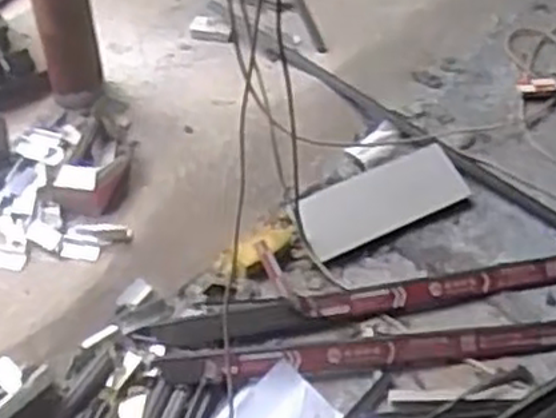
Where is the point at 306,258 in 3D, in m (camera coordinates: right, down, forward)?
(0.052, 0.090, 1.643)

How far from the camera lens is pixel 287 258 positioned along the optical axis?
164.4 cm

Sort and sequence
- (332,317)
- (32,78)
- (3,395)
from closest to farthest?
(3,395) < (332,317) < (32,78)

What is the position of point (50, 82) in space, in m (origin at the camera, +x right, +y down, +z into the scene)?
(-0.459, -0.256, 1.803)

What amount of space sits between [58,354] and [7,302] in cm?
13.9

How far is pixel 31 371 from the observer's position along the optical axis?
4.747 feet

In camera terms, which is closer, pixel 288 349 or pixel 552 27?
pixel 288 349

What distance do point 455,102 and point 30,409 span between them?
108.4 cm

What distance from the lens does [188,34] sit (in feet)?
6.709

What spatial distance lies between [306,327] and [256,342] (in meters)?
0.093

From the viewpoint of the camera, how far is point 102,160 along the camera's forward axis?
1.652 meters

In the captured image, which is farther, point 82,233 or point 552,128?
point 552,128

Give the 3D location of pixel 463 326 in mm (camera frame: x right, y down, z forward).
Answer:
(327, 207, 1567)

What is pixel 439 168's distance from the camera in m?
1.757

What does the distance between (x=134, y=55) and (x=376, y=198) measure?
0.655 metres

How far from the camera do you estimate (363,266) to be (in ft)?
5.362

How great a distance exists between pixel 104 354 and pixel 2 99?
2.086 ft

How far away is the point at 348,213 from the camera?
5.511ft

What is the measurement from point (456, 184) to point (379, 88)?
0.318 meters

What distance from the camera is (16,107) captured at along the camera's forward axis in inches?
71.36

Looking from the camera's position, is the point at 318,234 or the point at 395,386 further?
the point at 318,234

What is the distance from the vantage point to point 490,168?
1781 millimetres

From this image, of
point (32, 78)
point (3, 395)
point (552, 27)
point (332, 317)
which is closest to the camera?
point (3, 395)
